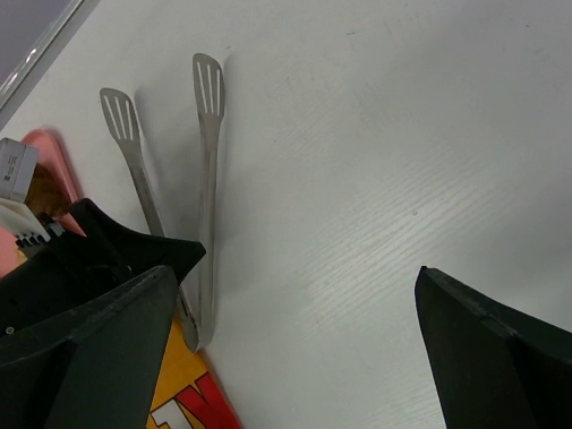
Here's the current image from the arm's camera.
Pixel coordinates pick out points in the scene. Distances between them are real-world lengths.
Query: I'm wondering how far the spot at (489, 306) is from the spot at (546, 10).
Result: Approx. 10.9 in
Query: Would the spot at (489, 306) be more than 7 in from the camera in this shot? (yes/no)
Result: No
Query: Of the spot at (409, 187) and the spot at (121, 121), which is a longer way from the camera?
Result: The spot at (121, 121)
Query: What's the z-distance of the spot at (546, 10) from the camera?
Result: Approx. 11.5 in
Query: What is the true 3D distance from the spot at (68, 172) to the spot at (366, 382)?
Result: Approx. 15.7 in
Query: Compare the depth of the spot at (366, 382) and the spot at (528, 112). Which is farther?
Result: The spot at (366, 382)
